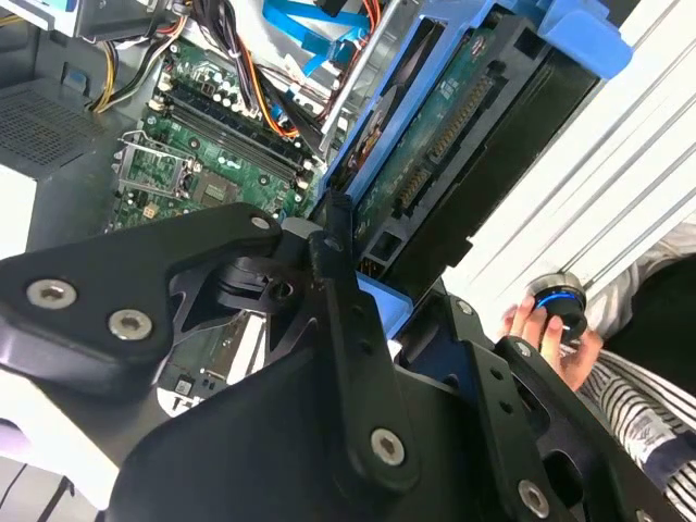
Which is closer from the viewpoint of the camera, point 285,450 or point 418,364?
point 285,450

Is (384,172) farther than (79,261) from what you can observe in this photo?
Yes

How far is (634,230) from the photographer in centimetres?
46.2

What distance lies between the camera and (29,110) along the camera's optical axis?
34.8 cm

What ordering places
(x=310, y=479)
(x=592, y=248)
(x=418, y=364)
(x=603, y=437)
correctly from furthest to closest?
(x=592, y=248), (x=418, y=364), (x=603, y=437), (x=310, y=479)

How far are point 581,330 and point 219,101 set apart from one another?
1.449 feet

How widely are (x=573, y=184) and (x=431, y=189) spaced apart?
0.39 meters

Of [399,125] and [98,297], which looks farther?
[399,125]

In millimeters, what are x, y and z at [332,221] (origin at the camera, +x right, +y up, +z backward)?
(-4, 12, -135)

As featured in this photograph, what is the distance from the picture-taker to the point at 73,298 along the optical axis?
0.214 ft

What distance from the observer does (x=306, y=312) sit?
9.8cm

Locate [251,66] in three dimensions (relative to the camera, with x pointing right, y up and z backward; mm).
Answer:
(-72, 148, -330)

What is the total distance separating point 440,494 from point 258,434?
1.18 inches

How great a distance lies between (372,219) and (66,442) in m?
0.09

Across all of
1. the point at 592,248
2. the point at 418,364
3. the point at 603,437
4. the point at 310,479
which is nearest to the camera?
the point at 310,479

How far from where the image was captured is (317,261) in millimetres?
106

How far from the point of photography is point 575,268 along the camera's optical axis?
0.49 metres

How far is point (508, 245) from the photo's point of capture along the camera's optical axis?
48.2 centimetres

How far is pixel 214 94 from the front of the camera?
0.39 metres

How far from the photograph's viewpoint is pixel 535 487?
0.07 meters

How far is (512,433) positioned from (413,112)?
92mm

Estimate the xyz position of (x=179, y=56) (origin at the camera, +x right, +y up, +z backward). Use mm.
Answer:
(-146, 179, -377)

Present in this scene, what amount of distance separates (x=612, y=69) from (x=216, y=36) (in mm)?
297
